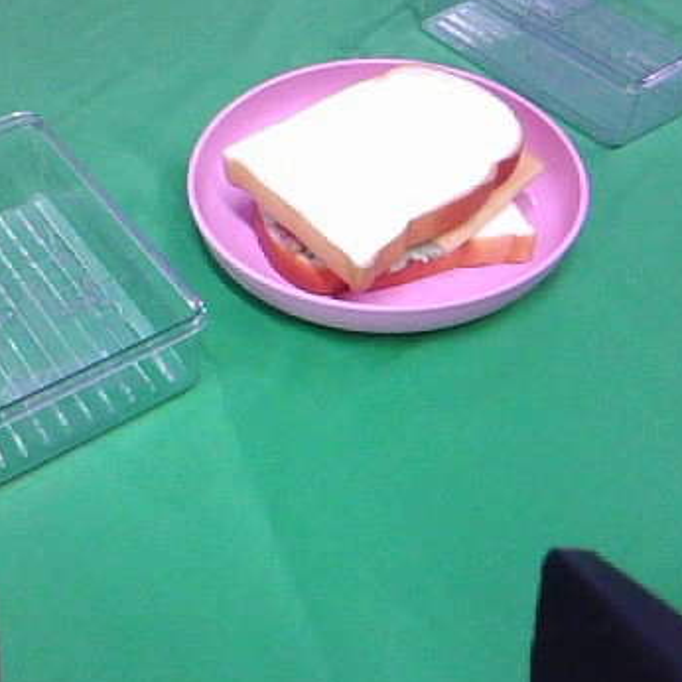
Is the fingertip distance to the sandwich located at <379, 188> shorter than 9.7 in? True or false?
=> false
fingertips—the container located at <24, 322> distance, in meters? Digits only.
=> 0.396
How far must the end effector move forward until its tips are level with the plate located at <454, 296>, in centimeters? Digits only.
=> 36.8
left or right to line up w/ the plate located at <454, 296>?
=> right
